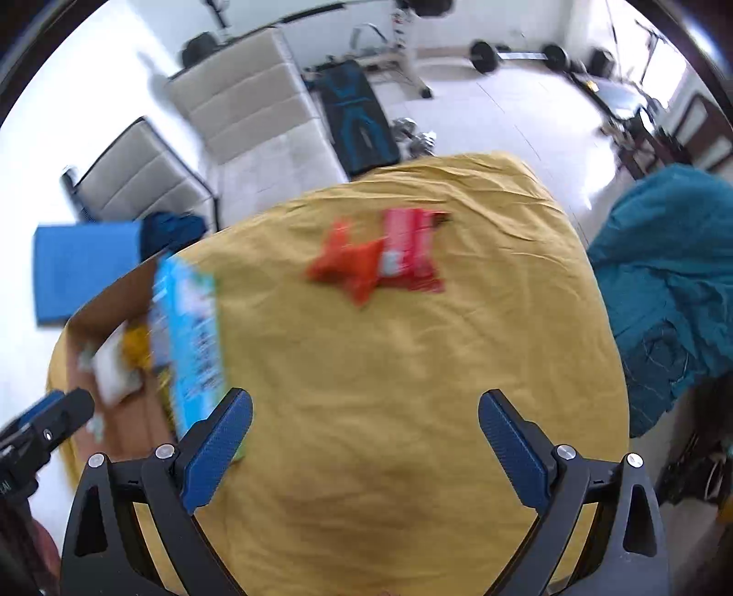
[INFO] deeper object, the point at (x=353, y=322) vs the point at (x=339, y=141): The point at (x=339, y=141).
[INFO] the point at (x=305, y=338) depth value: 33.2 centimeters.
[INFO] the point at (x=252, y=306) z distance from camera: 34.7 centimeters.
